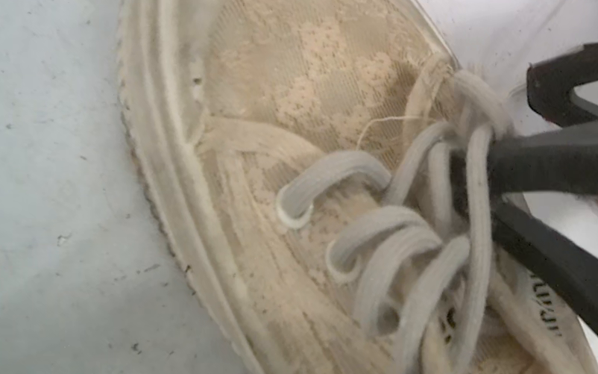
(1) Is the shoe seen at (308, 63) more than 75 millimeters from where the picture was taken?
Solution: yes
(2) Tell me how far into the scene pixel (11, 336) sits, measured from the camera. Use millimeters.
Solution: approx. 147 millimeters
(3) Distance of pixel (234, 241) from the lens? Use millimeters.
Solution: approx. 118 millimeters
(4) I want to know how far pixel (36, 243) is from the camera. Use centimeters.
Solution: approx. 15.2 centimeters
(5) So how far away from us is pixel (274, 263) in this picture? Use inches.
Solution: approx. 4.6 inches
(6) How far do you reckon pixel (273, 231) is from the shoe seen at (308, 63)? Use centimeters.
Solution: approx. 4.6 centimeters
